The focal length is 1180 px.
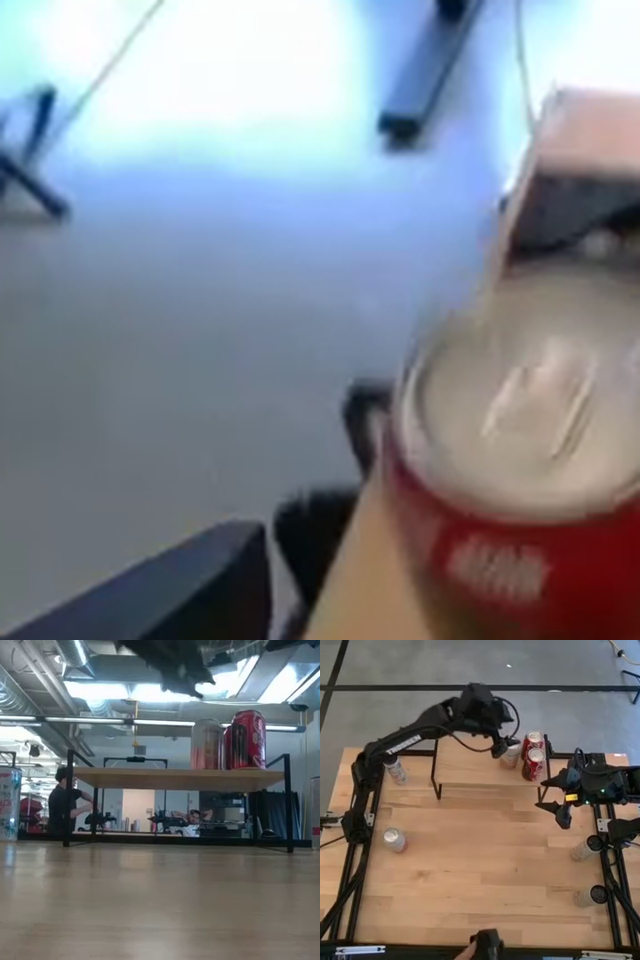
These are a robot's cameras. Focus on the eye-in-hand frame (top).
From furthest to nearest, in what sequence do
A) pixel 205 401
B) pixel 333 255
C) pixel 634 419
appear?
pixel 333 255 > pixel 205 401 > pixel 634 419

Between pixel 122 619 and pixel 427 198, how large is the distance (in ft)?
6.184

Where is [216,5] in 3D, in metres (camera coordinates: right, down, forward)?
(-0.197, -0.638, 2.493)

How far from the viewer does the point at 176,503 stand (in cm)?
161.8

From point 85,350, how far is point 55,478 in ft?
0.788

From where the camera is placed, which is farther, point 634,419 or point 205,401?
point 205,401

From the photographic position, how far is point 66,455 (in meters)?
1.726

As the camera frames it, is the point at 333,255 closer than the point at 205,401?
No

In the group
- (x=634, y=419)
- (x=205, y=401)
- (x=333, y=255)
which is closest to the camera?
(x=634, y=419)

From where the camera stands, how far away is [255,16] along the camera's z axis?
2.432 metres

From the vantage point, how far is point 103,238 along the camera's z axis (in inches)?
80.37

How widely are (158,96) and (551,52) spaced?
2.419 feet

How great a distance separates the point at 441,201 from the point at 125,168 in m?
0.585

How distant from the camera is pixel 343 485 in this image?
1584mm

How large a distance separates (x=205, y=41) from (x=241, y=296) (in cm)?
73.6

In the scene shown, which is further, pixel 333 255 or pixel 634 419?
pixel 333 255

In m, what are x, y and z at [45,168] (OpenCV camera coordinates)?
(-0.470, -0.264, 2.213)

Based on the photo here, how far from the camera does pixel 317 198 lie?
200.7 centimetres

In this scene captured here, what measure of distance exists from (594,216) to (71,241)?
1568 mm

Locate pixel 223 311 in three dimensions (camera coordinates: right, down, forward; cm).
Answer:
(-13.8, -1.3, 186.2)

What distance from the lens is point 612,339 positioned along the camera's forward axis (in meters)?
0.204

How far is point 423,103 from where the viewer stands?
2100mm

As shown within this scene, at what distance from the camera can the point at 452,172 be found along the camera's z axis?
1978mm
